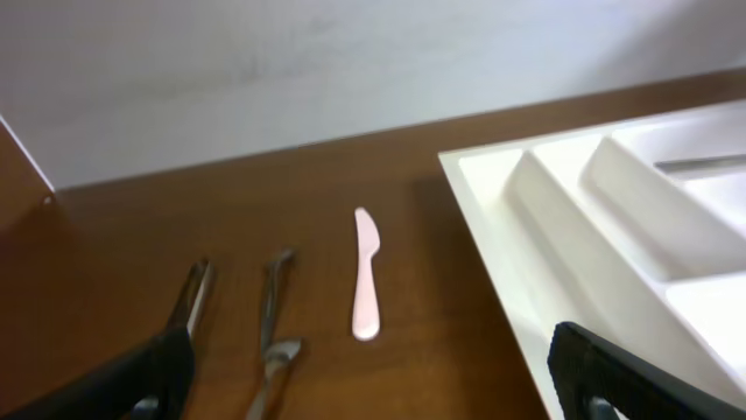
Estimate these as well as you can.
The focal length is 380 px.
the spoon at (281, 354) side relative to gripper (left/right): Left
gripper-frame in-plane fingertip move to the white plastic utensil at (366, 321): Left by 6 millimeters, then down by 142 millimeters
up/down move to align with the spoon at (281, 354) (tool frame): Down by 155 millimeters
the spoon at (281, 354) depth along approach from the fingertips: 142 millimeters
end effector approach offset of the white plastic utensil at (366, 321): 164 millimeters
